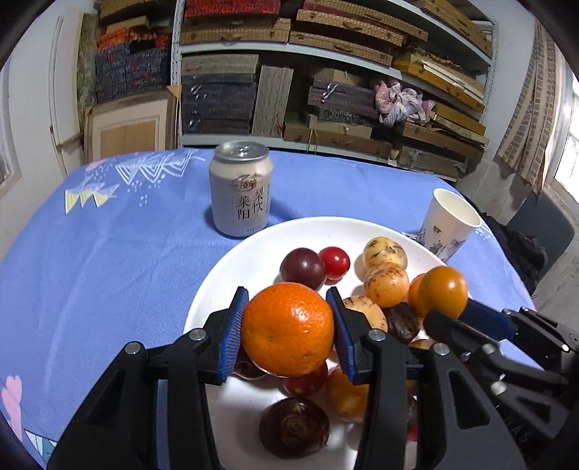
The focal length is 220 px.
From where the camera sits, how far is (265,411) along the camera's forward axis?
100 millimetres

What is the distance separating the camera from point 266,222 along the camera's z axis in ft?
0.808

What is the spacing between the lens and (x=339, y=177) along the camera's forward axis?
0.352 m

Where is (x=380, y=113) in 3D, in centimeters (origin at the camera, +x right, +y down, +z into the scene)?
(49.3, -65.2, 95.9)

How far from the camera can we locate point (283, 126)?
1.080 metres

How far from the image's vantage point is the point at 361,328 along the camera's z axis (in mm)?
81

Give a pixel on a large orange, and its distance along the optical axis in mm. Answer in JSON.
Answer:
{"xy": [288, 329], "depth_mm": 83}

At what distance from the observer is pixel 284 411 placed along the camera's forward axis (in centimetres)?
9.6

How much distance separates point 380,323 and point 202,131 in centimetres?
122.4

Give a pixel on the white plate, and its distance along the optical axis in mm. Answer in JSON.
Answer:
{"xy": [253, 253], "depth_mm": 181}

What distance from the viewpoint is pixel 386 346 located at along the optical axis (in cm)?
6.8

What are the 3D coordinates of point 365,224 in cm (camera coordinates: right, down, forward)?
(8.4, -1.4, 22.3)

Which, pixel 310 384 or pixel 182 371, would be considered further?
pixel 310 384

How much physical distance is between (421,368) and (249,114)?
119.8 centimetres

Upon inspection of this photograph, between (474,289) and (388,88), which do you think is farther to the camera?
(388,88)

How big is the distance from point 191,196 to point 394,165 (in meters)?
1.196

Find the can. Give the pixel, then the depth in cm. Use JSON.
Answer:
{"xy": [241, 193], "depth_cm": 20.0}

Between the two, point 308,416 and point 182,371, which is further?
point 308,416

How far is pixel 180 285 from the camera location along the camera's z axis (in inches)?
7.16

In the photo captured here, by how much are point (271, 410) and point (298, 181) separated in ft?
0.957
